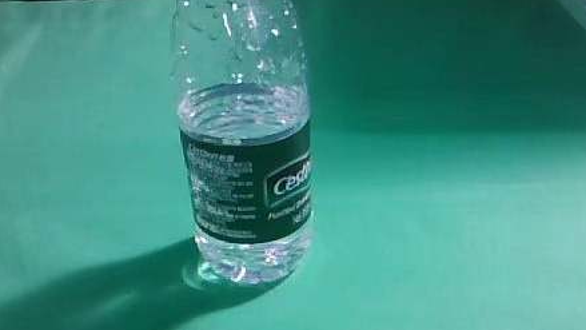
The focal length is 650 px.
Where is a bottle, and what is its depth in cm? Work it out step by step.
Location: (238, 51)
Endpoints: (180, 127), (309, 118)
Size in pixels = √((309 − 180)² + (127 − 118)²) = 129 px
Physical size ≈ 5.7 cm
Distance from the camera = focal length × physical size ÷ size in pixels = 650 × 5.7 ÷ 129 = 28.7 cm
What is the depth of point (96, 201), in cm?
40.1
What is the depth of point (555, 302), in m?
0.321
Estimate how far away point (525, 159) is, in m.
0.422
